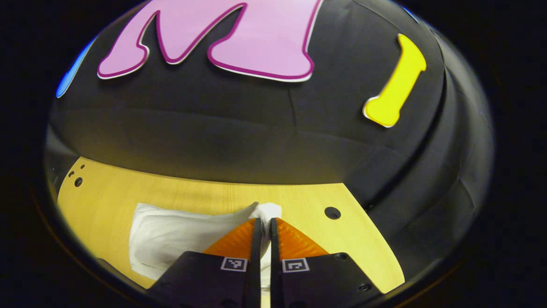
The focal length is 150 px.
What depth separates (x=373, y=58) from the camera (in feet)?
0.525

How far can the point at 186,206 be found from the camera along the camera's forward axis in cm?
28.7

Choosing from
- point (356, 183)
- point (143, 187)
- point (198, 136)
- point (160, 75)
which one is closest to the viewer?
point (160, 75)

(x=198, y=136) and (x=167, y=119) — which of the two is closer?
(x=167, y=119)

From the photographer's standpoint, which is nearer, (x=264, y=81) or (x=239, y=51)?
(x=239, y=51)

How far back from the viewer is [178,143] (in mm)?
234

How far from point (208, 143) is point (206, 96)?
0.100m

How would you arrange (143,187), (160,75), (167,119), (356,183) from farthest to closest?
(356,183) → (143,187) → (167,119) → (160,75)

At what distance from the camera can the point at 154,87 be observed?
0.143 m

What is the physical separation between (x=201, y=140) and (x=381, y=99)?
356 millimetres

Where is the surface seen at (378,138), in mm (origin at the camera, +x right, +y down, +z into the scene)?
(267, -43, 313)

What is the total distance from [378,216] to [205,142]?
742mm

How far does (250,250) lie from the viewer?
0.077m

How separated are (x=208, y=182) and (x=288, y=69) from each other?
355mm

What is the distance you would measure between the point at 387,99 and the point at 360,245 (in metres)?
0.400

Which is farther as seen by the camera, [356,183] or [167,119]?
[356,183]

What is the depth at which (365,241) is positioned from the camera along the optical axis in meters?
0.286

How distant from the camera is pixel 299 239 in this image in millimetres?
92

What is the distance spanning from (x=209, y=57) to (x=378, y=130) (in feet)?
1.224

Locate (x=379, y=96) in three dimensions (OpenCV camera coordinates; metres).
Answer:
(0.210, -0.128, 0.220)

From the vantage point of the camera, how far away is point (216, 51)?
132mm

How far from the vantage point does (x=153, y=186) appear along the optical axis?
0.300 m

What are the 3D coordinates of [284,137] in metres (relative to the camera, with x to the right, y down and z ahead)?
(0.020, -0.033, 0.263)
